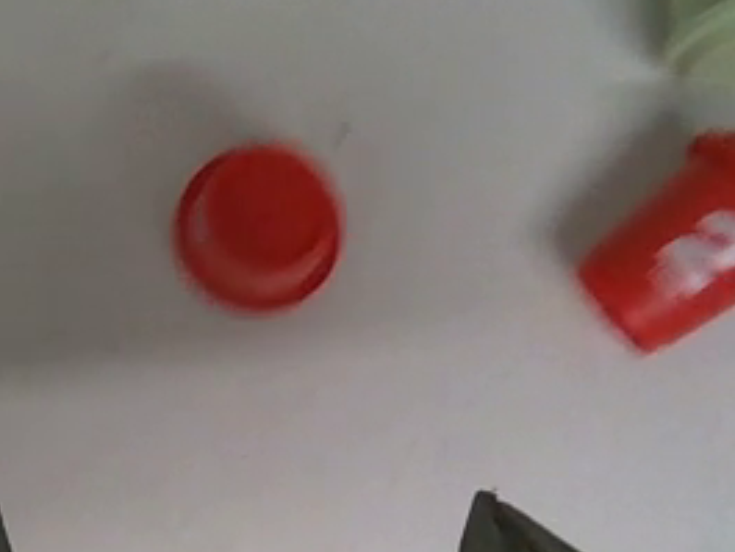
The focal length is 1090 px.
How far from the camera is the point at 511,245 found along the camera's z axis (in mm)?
248

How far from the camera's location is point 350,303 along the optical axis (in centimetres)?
24.3

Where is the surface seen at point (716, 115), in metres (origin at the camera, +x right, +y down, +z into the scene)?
(0.074, -0.034, 0.255)

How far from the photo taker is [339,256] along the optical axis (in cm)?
24.4

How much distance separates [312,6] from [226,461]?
0.103m

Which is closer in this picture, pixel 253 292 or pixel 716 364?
pixel 253 292

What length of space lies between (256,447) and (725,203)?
10.6 cm

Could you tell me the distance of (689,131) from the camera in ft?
0.835

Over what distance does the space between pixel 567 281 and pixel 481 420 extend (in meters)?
0.035

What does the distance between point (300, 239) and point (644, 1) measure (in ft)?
0.342

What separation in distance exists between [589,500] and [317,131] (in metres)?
0.100

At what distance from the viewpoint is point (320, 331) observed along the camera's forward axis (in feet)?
0.793

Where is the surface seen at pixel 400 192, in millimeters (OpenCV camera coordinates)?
(7, -18, 247)

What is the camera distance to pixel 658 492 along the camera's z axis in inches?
9.67

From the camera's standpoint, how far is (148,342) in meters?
0.237

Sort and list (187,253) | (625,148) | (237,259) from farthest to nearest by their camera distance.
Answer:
1. (625,148)
2. (187,253)
3. (237,259)

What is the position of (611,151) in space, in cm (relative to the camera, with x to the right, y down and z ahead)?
(5.2, -2.7, 25.2)

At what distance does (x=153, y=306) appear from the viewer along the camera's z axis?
0.238m

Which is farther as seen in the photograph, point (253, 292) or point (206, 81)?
point (206, 81)

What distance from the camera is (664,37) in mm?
256

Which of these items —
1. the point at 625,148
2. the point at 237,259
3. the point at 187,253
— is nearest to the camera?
the point at 237,259

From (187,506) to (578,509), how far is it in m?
0.085

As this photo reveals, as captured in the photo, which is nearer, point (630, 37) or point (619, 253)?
point (619, 253)
